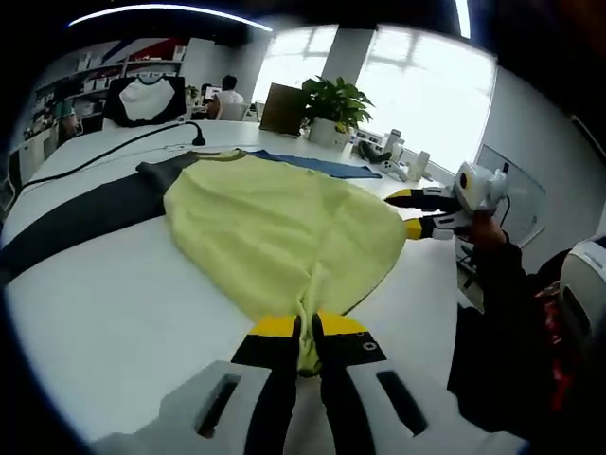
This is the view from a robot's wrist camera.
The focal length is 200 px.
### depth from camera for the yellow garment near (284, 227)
Roughly 20.6 cm from the viewpoint.

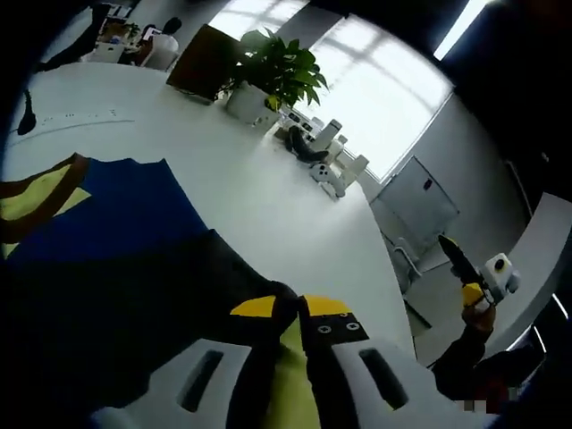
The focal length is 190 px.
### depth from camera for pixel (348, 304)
Roughly 21.1 cm from the viewpoint.

